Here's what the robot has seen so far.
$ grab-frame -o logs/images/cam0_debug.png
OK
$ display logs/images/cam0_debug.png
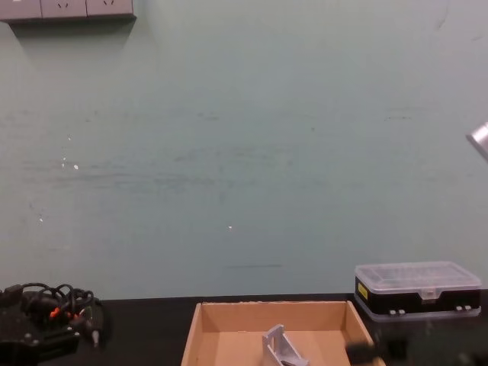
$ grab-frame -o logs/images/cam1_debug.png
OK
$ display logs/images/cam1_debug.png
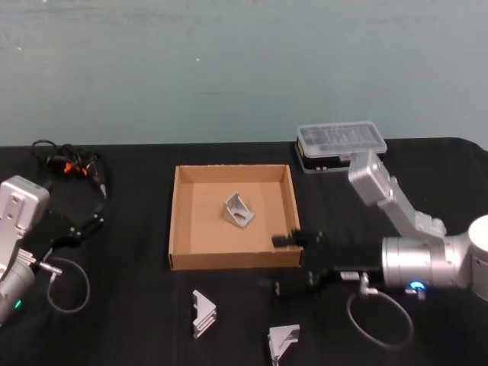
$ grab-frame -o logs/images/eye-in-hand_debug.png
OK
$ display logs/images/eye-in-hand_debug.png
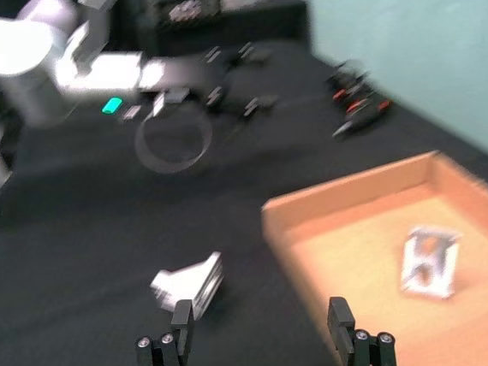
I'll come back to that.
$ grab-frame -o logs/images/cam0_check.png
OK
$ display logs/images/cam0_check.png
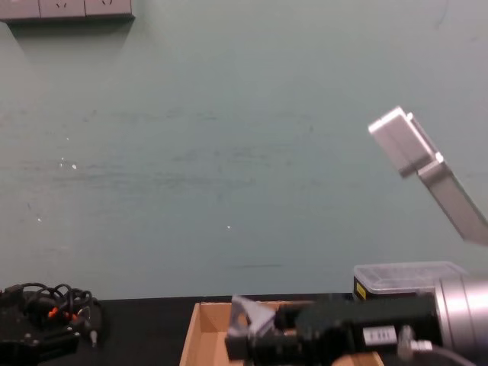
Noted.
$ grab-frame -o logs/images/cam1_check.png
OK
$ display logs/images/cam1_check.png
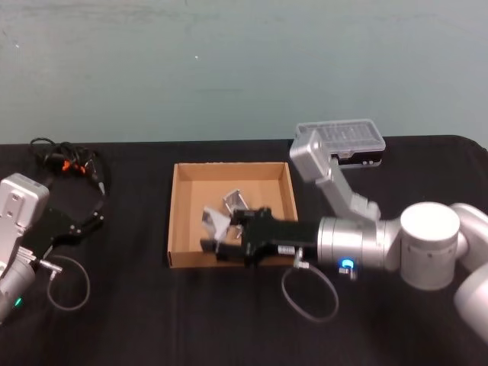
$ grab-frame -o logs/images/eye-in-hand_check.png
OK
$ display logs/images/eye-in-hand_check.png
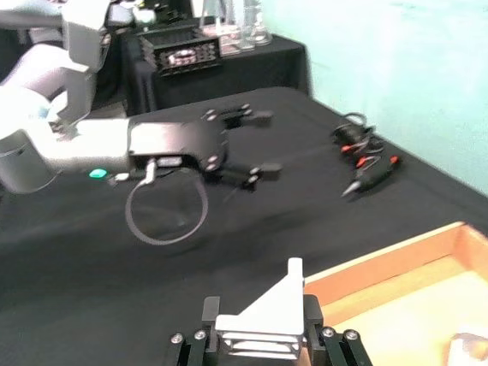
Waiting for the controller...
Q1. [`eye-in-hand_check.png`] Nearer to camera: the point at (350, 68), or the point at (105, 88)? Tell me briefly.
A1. Looks like the point at (350, 68).

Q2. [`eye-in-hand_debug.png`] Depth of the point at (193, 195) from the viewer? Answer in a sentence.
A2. The point at (193, 195) sits about 397 millimetres away.

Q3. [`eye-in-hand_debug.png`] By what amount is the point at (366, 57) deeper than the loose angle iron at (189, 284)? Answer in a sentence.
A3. The point at (366, 57) is 728 millimetres farther back.

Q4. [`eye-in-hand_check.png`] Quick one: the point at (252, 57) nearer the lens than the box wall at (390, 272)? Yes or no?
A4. no

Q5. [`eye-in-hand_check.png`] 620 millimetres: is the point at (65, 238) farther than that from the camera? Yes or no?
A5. no

